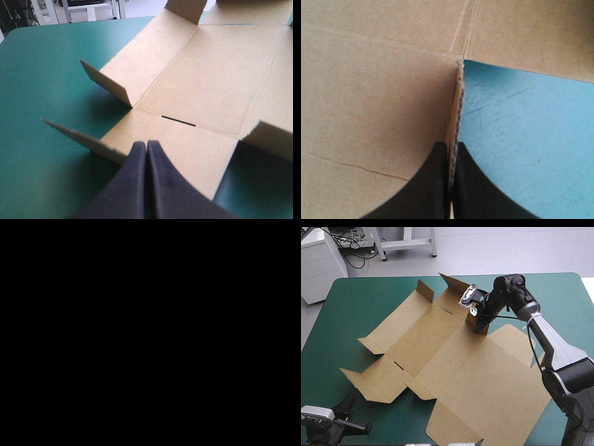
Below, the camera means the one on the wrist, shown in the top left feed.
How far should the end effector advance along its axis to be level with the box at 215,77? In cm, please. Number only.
27

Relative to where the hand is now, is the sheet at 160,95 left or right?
right

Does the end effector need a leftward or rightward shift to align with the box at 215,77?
right

